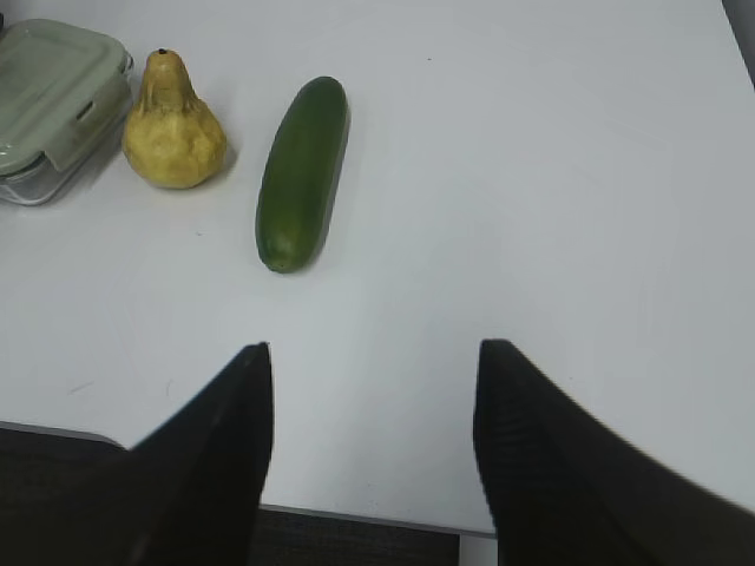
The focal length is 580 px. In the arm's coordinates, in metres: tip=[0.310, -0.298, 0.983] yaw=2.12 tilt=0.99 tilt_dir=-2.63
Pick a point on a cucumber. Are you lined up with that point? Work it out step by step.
Cucumber: at (303, 171)
Spot straight below the gripper: (345, 532)
Offset right in the picture ≈ -0.033 m
Offset up in the picture ≈ 0.216 m
Picture right, in the arm's axes = (cos(yaw), sin(yaw)) = (cos(2.12), sin(2.12)) = (-0.522, 0.853)
Picture up, in the arm's axes = (-sin(yaw), cos(yaw)) = (-0.853, -0.522)
Move = offset right × picture right + offset up × picture up = -0.033 × (-0.522, 0.853) + 0.216 × (-0.853, -0.522) = (-0.167, -0.141) m
New position = tip + move = (0.310, -0.298) + (-0.167, -0.141) = (0.143, -0.439) m
Distance to move = √((-0.167)² + (-0.141)²) = 0.219 m
Lined up (within 0.02 m)? 0.219 ≥ 0.02, so no
